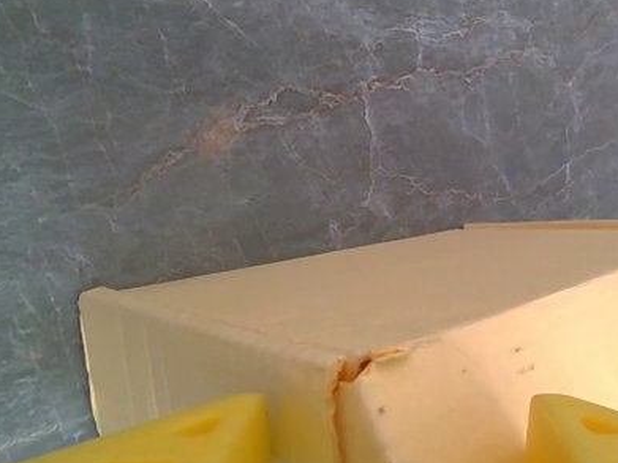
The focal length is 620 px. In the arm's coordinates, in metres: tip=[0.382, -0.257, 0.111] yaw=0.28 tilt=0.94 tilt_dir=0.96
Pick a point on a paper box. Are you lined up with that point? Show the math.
Paper box: pixel (399, 357)
Going straight down, the gripper lands at: (396, 424)
Offset right in the image ≈ -0.007 m
Offset up in the image ≈ 0.011 m
Image right, in the arm's axes = (cos(yaw), sin(yaw)) = (cos(0.28), sin(0.28)) = (0.961, 0.276)
Image up, in the arm's axes = (-sin(yaw), cos(yaw)) = (-0.276, 0.961)
Move = offset right × image right + offset up × image up = -0.007 × (0.961, 0.276) + 0.011 × (-0.276, 0.961) = (-0.010, 0.009) m
Goal = tip + move = (0.382, -0.257) + (-0.010, 0.009) = (0.372, -0.248) m
Length of the move = √((-0.010)² + 0.009²) = 0.013 m
Lined up (within 0.02 m)? 0.013 < 0.02, so yes
